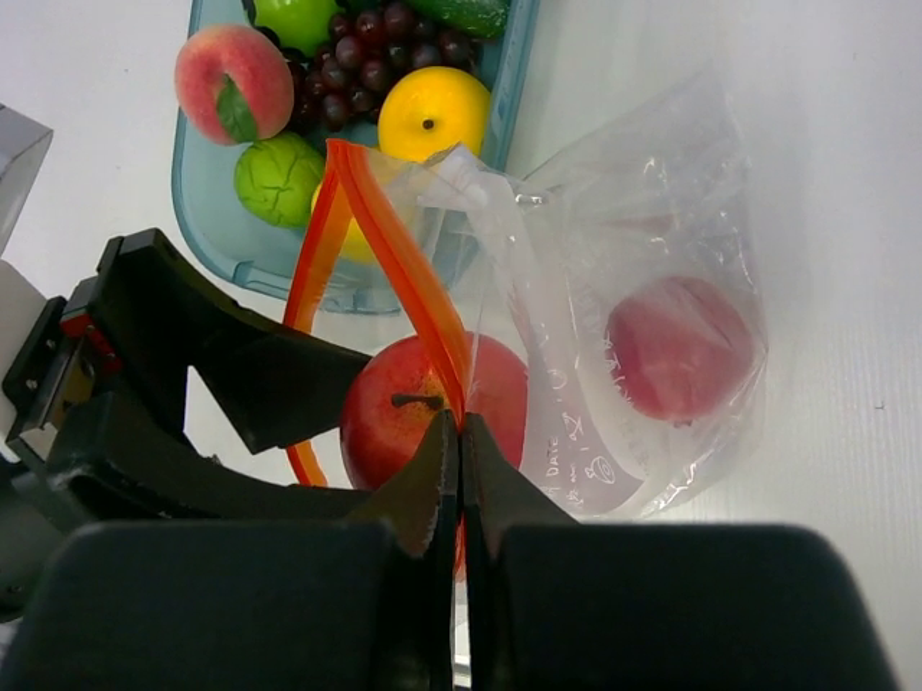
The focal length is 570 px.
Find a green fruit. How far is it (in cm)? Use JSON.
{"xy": [280, 172], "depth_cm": 39.7}
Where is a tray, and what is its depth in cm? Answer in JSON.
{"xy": [248, 252], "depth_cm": 40.8}
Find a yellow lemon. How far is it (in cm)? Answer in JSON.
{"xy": [437, 108], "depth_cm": 34.0}
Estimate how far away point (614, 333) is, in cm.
30.3
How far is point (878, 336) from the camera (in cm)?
31.8
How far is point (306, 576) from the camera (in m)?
0.032
